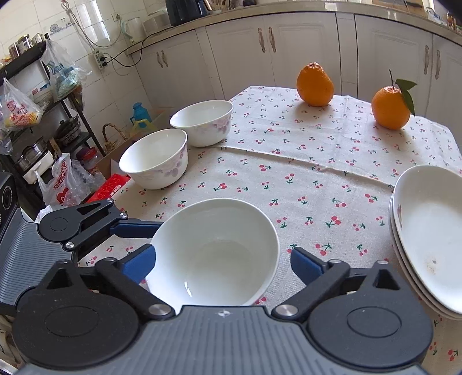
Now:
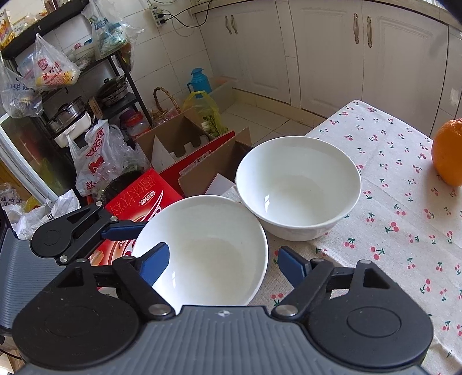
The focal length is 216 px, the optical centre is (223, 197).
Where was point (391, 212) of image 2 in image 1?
[268, 125]
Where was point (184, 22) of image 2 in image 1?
[122, 62]
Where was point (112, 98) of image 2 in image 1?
[68, 137]
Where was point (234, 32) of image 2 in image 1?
[165, 65]
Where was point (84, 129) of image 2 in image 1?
[48, 165]
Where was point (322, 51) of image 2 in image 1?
[238, 66]
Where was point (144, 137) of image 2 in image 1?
[101, 163]
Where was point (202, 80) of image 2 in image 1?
[142, 112]
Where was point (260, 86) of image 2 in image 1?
hidden
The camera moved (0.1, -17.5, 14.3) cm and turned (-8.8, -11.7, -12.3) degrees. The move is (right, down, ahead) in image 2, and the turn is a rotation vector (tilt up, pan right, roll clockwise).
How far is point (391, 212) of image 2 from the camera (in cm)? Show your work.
Match in image 1: (268, 125)
Lens distortion: too large to triangulate
Estimated depth: about 18.5 cm
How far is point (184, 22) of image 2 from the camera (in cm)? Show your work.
Match in image 1: (122, 62)
Lens distortion: too large to triangulate
Estimated depth: about 117.0 cm
